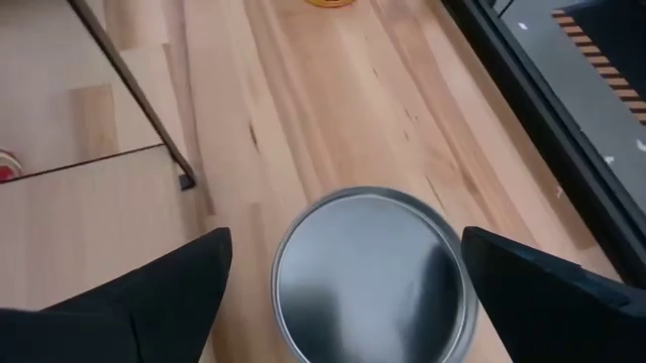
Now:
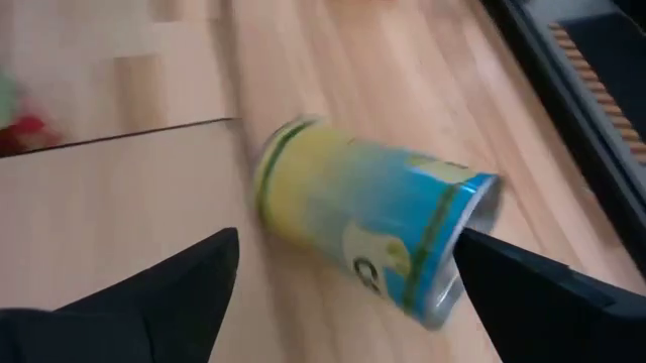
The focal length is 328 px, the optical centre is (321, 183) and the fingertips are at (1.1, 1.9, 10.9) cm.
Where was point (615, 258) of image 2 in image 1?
[587, 258]
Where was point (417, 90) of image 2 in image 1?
[374, 97]
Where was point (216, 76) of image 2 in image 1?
[171, 101]
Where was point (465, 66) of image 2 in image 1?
[425, 66]
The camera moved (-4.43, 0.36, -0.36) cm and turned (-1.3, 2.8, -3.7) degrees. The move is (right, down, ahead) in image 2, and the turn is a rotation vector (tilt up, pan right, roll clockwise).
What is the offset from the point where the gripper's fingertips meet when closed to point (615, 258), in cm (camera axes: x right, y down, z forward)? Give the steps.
Match in image 1: (587, 258)
Lens distortion: small
With the camera's turn undone = (587, 258) rotated by (1.3, -2.8, 3.7) degrees = (555, 263)
Disparity in x = 555 − 615 = -60 px
Pixels from centre = 555 − 321 = 234 px
Depth = (focal length × move right − pixels from centre × move ahead) / disparity = (328 × (-4.43) − 234 × (-0.36)) / (-60) = (-1453.04 − (-84.24)) / (-60) = -1368.8 / (-60) = 22.8 cm
Right of the camera ≈ 20.7 cm
Down from the camera ≈ 5.3 cm
From the fingertips = (right, down, depth) − fingertips = (20.7, 5.3, 22.8) − (1.1, 1.9, 10.9) = (19.6, 3.4, 11.9) cm
Between the fingers? no
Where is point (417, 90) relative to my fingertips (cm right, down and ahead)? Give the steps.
Match in image 1: (374, 97)
Lens distortion: small
With the camera's turn undone = (374, 97) rotated by (1.3, -2.8, 3.7) degrees = (364, 93)
Disparity in x = 364 − 417 = -53 px
Pixels from centre = 364 − 321 = 43 px
Depth = (focal length × move right − pixels from centre × move ahead) / disparity = (328 × (-4.43) − 43 × (-0.36)) / (-53) = (-1453.04 − (-15.48)) / (-53) = -1437.56 / (-53) = 27.1 cm
Right of the camera = (x − centre x) × depth / focal length = (417 − 321) × 27.1 / 328 = 7.9 cm
Down from the camera = (y − centre y) × depth / focal length = (90 − 183) × 27.1 / 328 = -7.7 cm
From the fingertips = (right, down, depth) − fingertips = (7.9, -7.7, 27.1) − (1.1, 1.9, 10.9) = (6.8, -9.6, 16.2) cm
Between the fingers? no
